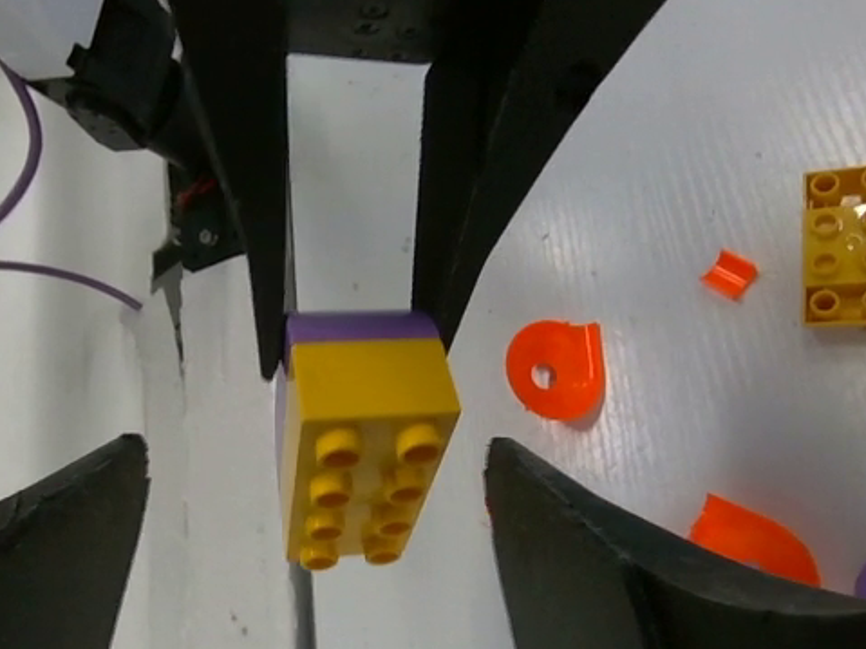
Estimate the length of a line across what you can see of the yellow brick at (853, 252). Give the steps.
Real size ~ 6.1 cm
Opposite edges: (853, 169), (853, 326)
Size in the image = 326 - 169 = 157 px
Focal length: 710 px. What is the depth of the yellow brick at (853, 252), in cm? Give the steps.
Depth = focal length * real size / size in the image = 710 * 6.1 / 157 = 27.6 cm
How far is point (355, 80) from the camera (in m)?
0.467
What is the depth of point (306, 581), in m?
0.407
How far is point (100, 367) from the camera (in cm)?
58.3
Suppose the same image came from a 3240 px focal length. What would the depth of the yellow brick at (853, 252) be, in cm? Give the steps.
Depth = focal length * real size / size in the image = 3240 * 6.1 / 157 = 125.9 cm
